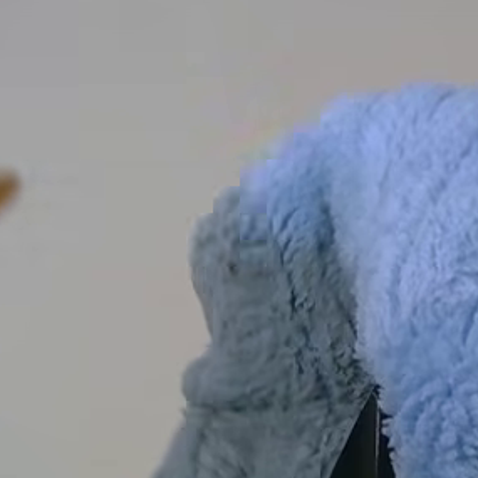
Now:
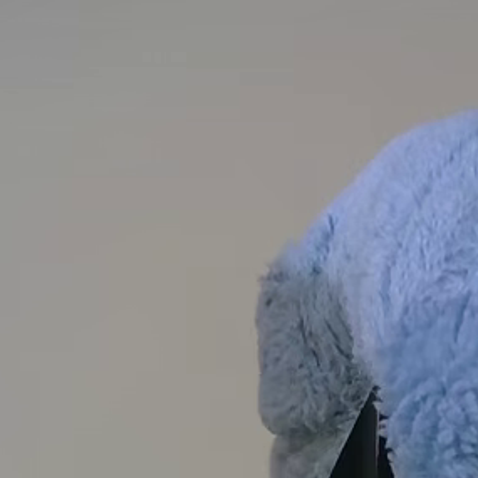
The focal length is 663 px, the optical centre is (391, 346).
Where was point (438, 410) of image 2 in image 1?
moved
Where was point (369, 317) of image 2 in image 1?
moved
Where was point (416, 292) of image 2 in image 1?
moved
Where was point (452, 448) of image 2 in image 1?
moved
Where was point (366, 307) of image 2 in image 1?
moved
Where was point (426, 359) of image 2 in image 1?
moved
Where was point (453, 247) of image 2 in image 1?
moved
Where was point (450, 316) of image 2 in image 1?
moved
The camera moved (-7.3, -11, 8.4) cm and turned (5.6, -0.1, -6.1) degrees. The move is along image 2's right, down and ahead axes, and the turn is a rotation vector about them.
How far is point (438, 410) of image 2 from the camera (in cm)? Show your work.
Same point in image 1: it moved, so can't triangulate
Estimated depth ≈ 8.0 cm
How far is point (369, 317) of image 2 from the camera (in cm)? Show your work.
Same point in image 1: it moved, so can't triangulate
Estimated depth ≈ 9.0 cm
